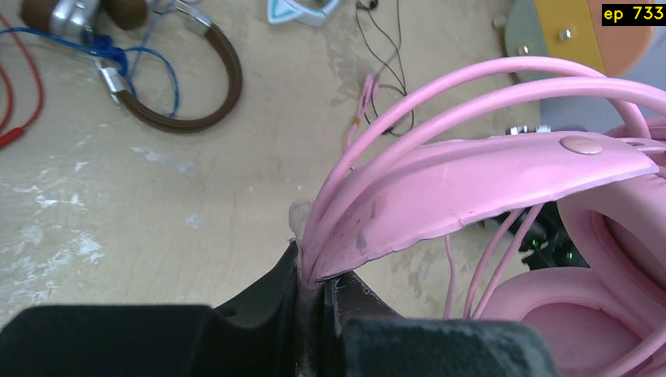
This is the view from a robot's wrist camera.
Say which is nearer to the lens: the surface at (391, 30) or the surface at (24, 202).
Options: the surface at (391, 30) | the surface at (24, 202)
the surface at (24, 202)
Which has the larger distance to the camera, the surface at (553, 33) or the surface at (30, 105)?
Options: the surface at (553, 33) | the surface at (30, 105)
the surface at (553, 33)
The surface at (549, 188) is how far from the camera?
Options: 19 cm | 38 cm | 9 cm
9 cm
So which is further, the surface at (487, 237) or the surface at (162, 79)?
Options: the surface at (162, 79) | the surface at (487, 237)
the surface at (487, 237)
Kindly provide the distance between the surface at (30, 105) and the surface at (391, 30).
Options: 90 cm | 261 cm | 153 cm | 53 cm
53 cm
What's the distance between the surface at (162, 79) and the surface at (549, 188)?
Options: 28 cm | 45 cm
45 cm
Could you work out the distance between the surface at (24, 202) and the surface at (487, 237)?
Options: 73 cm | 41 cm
73 cm
